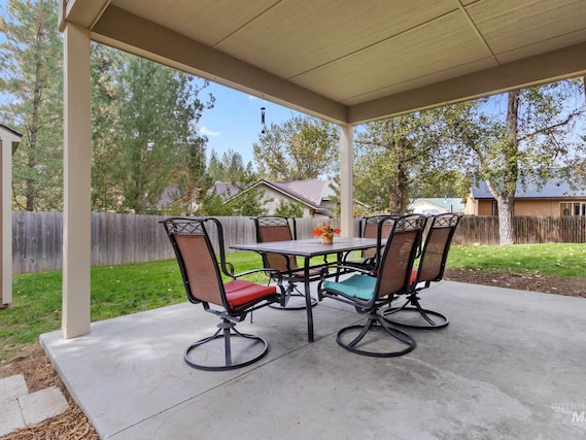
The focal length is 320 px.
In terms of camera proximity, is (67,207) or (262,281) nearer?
(67,207)

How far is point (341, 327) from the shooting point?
9.63ft

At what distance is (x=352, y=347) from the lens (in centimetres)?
241

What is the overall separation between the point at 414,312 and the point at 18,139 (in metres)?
4.91

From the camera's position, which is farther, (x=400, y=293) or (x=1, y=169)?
(x=1, y=169)

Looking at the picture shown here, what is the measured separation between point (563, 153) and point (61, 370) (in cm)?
1184

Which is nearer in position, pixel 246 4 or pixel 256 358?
pixel 256 358

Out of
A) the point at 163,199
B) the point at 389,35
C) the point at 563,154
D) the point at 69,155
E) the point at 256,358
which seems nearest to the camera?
the point at 256,358

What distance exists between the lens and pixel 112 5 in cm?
281

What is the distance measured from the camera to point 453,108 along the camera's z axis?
9.38 m

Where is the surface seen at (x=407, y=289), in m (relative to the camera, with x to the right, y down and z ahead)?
(0.92, 0.56, 2.58)

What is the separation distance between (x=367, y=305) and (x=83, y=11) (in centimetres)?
313

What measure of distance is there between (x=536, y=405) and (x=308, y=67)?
3.87 meters

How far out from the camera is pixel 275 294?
8.10 feet

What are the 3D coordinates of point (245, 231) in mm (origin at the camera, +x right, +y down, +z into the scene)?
(-1185, 285, 8077)

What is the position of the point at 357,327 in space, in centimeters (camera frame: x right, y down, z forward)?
(59, 97, 289)

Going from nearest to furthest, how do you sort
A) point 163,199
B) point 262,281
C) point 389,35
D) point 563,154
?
point 389,35, point 262,281, point 163,199, point 563,154

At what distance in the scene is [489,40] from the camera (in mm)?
3355

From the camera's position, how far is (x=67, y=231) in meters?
2.68

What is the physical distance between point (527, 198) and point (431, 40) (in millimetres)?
15522

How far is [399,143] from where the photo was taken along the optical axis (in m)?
10.4

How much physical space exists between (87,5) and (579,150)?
1194 cm

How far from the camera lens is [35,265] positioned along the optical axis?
5.50 m
